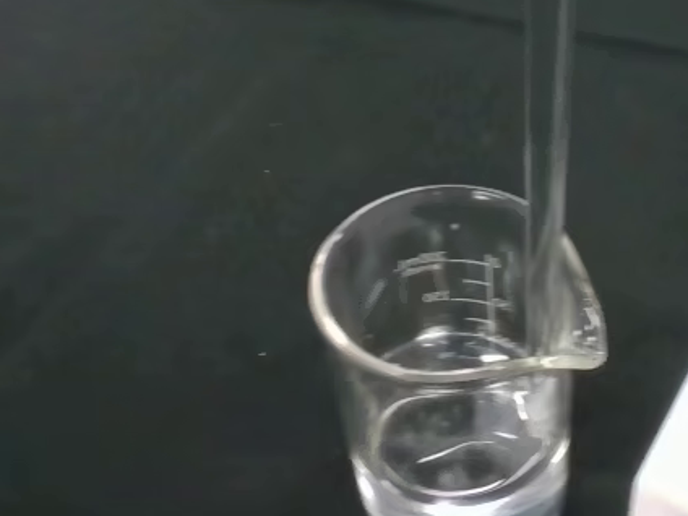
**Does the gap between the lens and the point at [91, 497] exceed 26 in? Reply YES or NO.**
NO

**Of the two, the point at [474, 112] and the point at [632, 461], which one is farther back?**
the point at [474, 112]

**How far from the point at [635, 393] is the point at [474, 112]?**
~6.5 in

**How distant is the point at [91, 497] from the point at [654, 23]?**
~13.2 in

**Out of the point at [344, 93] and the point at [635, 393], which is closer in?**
the point at [635, 393]

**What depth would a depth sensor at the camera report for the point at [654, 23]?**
~18.7 in

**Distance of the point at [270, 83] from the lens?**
~18.8 in

